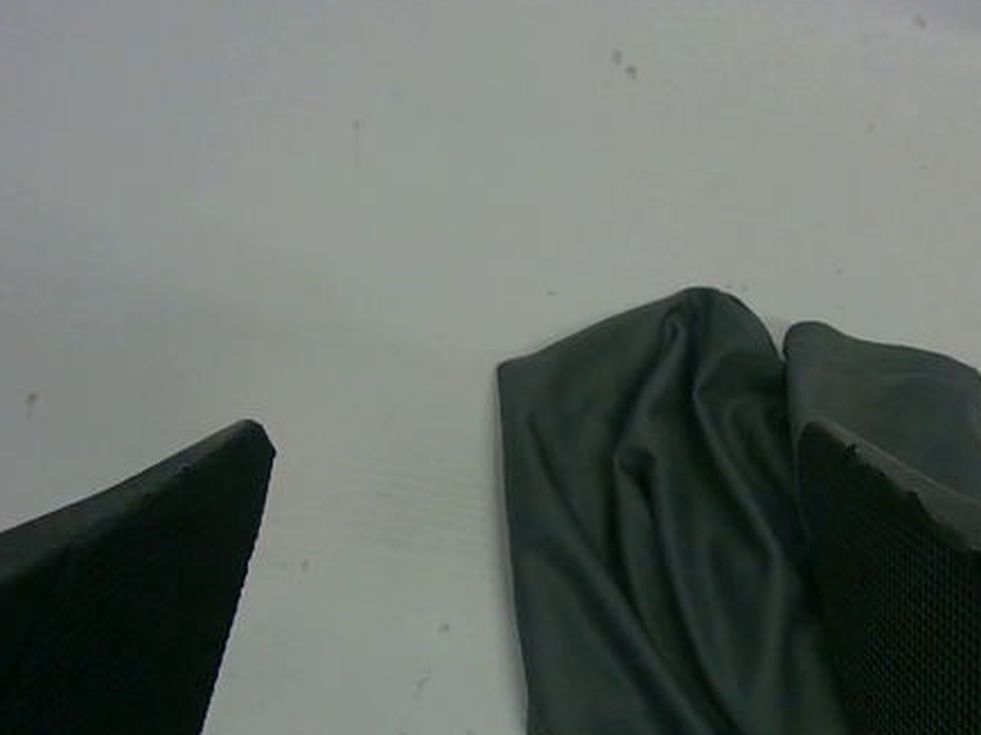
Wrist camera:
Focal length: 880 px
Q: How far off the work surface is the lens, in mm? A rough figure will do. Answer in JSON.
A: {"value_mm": 376}
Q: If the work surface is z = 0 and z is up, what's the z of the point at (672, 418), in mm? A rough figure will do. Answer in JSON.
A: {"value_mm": 16}
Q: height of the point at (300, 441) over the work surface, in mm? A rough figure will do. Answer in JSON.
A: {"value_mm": 0}
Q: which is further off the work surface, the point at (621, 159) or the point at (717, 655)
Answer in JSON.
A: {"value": "point at (717, 655)"}
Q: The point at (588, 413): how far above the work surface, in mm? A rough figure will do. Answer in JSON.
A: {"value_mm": 15}
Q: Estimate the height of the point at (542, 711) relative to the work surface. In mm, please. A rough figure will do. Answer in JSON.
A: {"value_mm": 15}
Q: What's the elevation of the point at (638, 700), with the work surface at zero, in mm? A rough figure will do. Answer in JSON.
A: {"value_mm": 19}
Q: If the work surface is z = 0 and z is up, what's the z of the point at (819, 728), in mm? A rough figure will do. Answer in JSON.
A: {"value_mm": 31}
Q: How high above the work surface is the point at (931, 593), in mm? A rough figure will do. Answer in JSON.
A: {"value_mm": 282}
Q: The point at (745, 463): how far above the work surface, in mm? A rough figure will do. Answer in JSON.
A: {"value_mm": 21}
